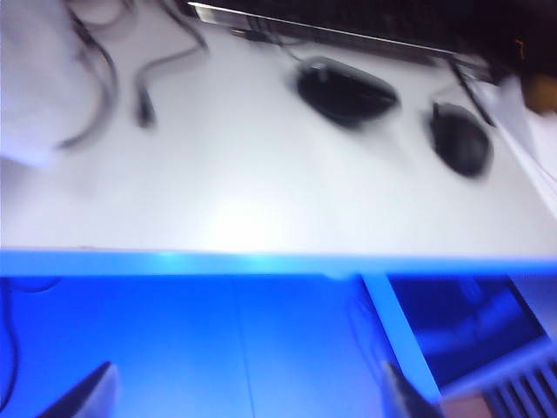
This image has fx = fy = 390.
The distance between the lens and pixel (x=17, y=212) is 0.21 m.
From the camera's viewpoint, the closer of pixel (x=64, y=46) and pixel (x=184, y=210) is pixel (x=184, y=210).
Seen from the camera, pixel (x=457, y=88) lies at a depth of 0.59 m.
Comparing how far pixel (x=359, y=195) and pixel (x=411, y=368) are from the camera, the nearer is pixel (x=359, y=195).
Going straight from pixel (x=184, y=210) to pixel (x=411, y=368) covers 1.02 m.
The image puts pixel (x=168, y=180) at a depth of 0.26 m.
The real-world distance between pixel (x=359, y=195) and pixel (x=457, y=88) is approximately 0.36 m.
